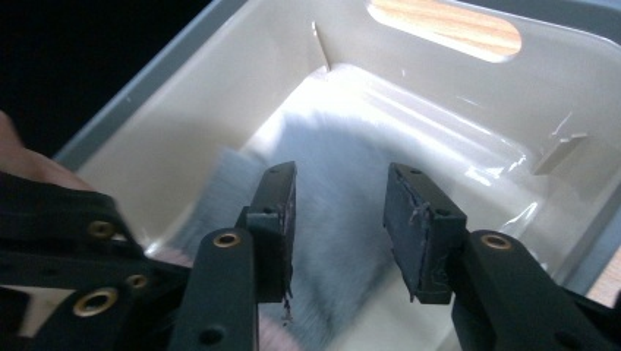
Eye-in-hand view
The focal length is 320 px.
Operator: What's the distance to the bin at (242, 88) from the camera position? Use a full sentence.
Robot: In this image, the depth of the bin at (242, 88) is roughly 21 cm.
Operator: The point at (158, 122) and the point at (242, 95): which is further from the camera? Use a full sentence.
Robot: Looking at the point at (158, 122) and the point at (242, 95), the one further back is the point at (242, 95).
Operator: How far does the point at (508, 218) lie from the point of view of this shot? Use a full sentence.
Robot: Seen from the camera, the point at (508, 218) lies at a depth of 16 cm.
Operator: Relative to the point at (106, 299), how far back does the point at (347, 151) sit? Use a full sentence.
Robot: The range offset of the point at (347, 151) beyond the point at (106, 299) is 15 cm.
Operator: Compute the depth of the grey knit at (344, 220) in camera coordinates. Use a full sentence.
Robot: The grey knit at (344, 220) is at a depth of 19 cm.
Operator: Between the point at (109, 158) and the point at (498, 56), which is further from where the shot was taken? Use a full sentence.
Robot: Between the point at (498, 56) and the point at (109, 158), the more distant from the lens is the point at (109, 158).
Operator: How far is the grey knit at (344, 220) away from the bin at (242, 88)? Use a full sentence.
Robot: The estimated distance from the bin at (242, 88) to the grey knit at (344, 220) is 11 cm.
